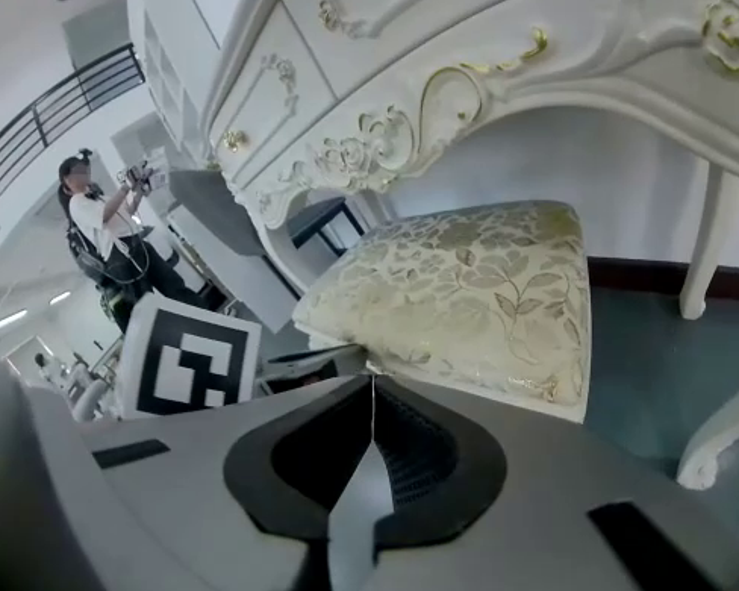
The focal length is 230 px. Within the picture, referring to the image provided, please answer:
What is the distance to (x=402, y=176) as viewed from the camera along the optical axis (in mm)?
173

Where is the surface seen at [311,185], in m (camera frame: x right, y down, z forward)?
(-0.075, -0.136, 0.260)

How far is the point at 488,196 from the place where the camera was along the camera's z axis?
1.784ft

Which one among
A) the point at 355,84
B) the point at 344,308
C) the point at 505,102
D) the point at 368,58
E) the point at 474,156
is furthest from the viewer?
the point at 474,156

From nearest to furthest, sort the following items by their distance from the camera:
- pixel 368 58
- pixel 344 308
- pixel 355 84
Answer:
pixel 368 58 < pixel 355 84 < pixel 344 308

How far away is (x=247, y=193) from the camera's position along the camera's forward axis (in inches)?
14.98

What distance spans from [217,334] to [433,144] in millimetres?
177

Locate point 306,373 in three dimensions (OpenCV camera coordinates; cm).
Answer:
(-4.5, 5.7, 16.1)

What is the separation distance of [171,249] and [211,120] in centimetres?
231.6

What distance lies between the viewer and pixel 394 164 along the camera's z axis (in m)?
0.162

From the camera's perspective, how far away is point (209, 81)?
0.627ft

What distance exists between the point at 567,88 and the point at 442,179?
0.598 metres

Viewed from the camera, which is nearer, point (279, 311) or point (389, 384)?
point (389, 384)

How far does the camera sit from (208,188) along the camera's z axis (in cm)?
53.2

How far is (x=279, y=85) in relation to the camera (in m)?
0.170

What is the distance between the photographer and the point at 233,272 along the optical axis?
38.80 inches

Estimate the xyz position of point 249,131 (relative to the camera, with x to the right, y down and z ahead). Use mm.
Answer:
(-174, -224, 249)

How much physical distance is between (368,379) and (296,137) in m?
0.259

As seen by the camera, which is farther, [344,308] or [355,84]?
[344,308]

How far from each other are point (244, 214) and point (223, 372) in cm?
59.6

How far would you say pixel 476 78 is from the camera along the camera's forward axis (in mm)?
79

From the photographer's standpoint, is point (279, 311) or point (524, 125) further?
point (279, 311)

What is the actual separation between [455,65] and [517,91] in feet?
0.124
